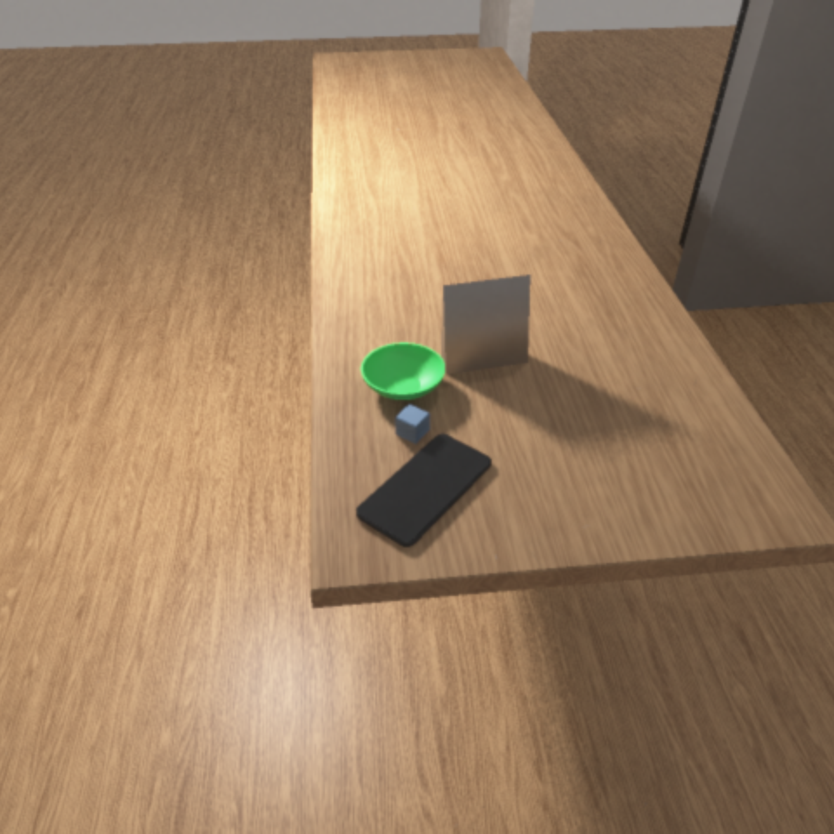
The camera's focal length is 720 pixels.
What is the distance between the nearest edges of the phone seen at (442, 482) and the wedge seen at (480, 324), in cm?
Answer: 11.6 cm
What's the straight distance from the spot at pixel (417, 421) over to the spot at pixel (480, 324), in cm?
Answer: 16.4 cm
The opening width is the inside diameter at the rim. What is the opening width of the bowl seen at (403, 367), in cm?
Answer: 9.6 cm
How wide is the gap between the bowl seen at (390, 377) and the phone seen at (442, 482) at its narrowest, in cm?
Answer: 5.5 cm
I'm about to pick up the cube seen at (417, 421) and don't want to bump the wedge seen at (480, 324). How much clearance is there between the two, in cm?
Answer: 9.9 cm
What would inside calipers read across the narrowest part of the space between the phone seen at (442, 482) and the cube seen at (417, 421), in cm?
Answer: 1.3 cm
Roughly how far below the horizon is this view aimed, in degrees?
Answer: 41 deg
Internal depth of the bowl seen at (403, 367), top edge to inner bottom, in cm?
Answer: 2.8 cm
